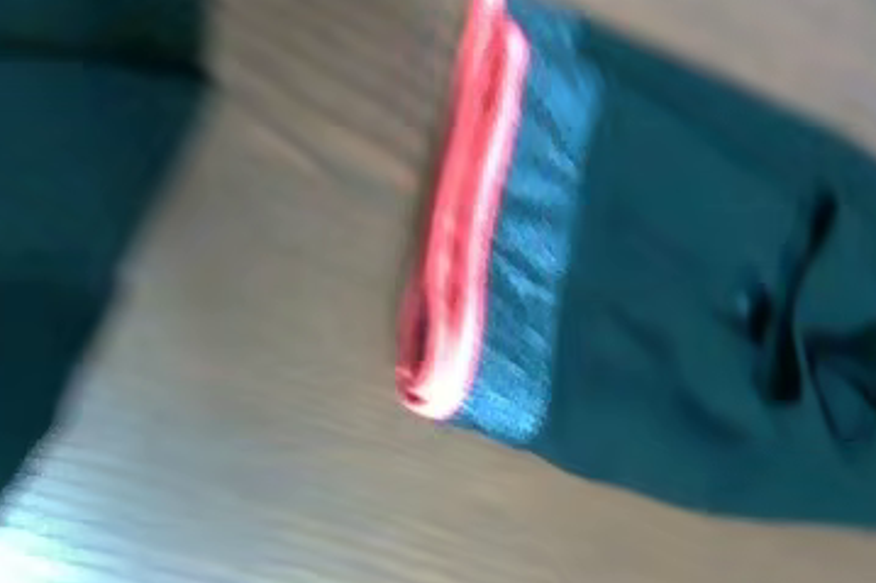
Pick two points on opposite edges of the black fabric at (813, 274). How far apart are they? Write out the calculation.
Actual span ~ 20.6 cm
Endpoints: (739, 515), (853, 144)
Span in pixels = sqrt((853 - 739)**2 + (515 - 144)**2) = 388 px
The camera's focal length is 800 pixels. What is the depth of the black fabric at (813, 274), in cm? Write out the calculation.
Distance = focal length * actual span / span in pixels = 800 * 20.6 / 388 = 42.5 cm
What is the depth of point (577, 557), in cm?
37.3
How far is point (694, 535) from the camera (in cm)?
39.7
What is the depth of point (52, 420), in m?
0.25
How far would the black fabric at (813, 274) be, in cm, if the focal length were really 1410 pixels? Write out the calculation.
Distance = focal length * actual span / span in pixels = 1410 * 20.6 / 388 = 74.9 cm
